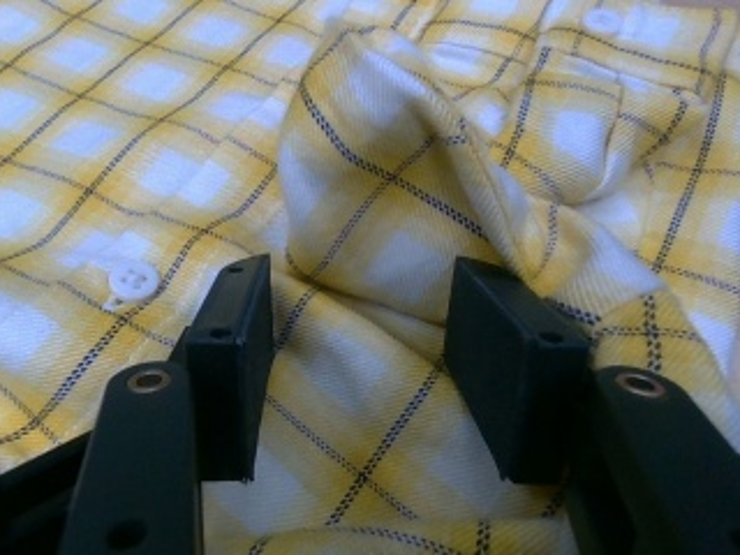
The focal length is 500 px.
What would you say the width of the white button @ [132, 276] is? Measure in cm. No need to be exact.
1 cm
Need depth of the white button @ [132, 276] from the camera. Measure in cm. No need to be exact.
11 cm
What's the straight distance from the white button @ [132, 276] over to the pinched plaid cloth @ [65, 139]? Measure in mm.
53 mm
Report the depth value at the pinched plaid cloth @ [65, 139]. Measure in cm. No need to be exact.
14 cm
